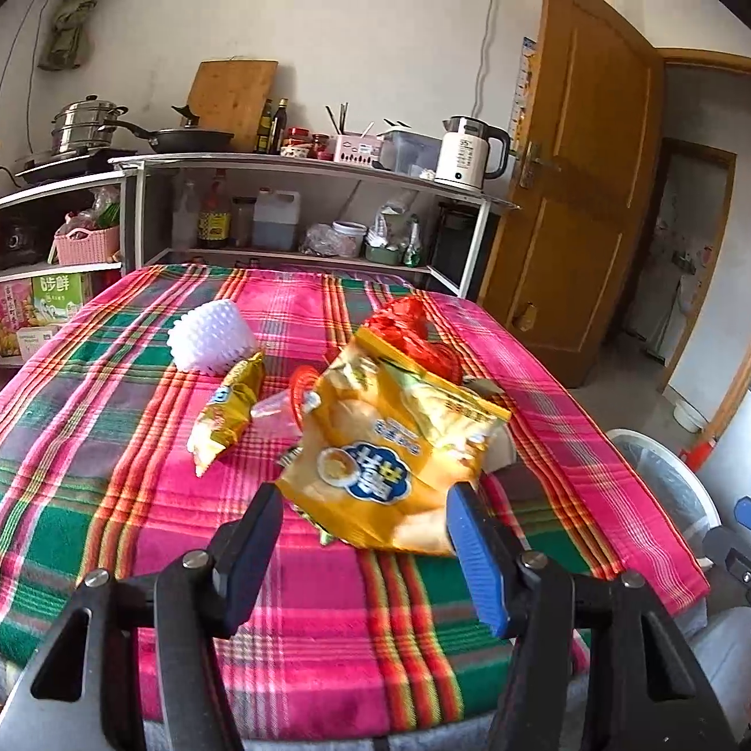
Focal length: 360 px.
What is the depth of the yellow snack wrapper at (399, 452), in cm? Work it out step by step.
Real size ~ 8.6 cm
Endpoints: (305, 414), (469, 481)
Size in the image = sqrt((469 - 305)**2 + (481 - 414)**2) = 177 px
Distance from the camera = focal length * real size / size in the image = 360 * 8.6 / 177 = 17.5 cm
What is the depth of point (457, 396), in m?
0.204
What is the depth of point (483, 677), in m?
0.111
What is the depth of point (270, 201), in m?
1.036
